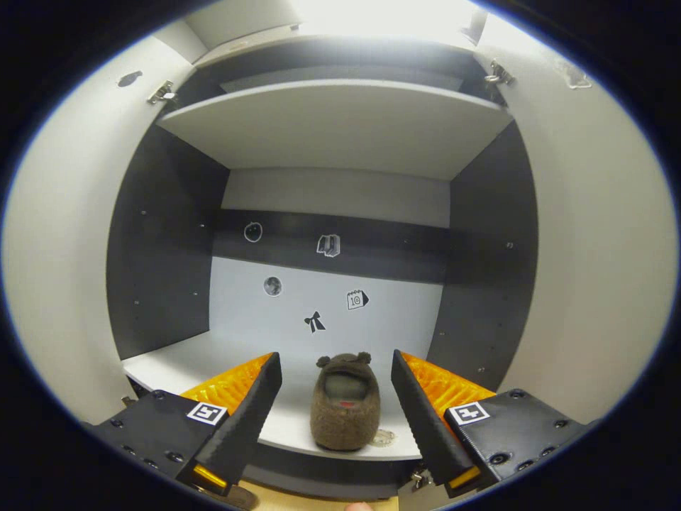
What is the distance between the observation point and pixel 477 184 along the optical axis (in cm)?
28.1

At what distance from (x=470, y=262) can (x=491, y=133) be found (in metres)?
0.214

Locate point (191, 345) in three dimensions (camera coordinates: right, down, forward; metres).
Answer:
(-0.301, 0.204, 0.353)

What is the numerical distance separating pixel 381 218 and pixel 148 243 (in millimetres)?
417

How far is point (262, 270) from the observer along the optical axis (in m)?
0.436

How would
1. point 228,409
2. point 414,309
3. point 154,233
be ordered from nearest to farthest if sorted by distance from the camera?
1. point 228,409
2. point 154,233
3. point 414,309

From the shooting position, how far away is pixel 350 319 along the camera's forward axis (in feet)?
1.357

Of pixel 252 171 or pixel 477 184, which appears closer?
pixel 477 184

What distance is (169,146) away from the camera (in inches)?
10.22

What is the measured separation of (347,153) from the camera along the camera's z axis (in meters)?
0.361

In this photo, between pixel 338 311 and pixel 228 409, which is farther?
pixel 338 311

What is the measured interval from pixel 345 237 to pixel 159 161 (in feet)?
1.237

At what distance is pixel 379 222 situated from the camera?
0.421 m

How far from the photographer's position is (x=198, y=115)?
0.223m

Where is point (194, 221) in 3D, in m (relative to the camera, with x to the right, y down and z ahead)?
(-0.289, -0.078, 0.378)

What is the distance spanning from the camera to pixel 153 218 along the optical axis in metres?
0.269

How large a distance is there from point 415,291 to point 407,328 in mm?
85

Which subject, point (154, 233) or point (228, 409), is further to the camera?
point (154, 233)

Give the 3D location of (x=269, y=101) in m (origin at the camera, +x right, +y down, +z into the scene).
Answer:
(-0.089, -0.223, 0.215)

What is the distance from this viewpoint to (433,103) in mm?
188

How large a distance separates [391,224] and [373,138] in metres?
0.186

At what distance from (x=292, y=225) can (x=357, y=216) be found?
0.128 metres

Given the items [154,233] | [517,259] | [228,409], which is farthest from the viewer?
[154,233]
